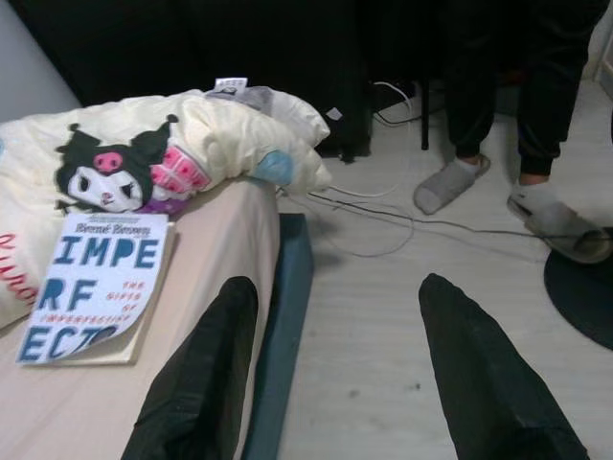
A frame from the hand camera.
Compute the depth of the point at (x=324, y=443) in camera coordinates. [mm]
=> 788 millimeters
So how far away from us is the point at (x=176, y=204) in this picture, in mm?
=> 600 millimeters
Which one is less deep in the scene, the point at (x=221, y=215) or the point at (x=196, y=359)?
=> the point at (x=196, y=359)
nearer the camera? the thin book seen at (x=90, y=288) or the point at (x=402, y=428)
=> the thin book seen at (x=90, y=288)
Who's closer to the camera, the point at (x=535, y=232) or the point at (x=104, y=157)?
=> the point at (x=104, y=157)
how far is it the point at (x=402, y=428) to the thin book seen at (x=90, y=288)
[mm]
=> 634 millimeters
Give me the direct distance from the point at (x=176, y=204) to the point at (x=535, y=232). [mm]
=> 891 millimeters
